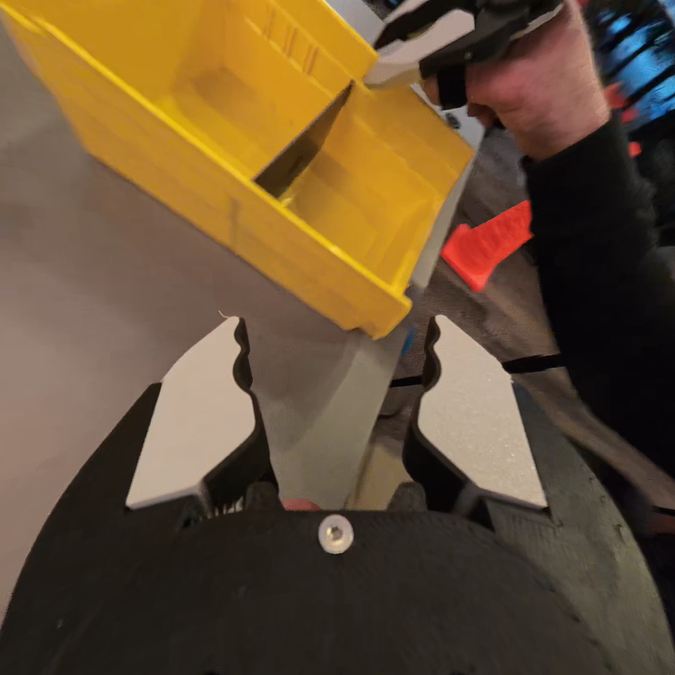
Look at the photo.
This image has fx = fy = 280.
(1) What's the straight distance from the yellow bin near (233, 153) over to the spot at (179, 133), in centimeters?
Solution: Roughly 14.6 centimeters
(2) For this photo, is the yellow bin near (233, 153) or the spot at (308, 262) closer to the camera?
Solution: The spot at (308, 262)
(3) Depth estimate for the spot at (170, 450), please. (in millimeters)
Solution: Roughly 67 millimeters
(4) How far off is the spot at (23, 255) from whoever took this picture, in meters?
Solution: Roughly 0.195 meters
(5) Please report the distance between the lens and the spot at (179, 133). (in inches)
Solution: Roughly 6.2 inches
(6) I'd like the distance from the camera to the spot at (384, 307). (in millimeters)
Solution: Roughly 211 millimeters
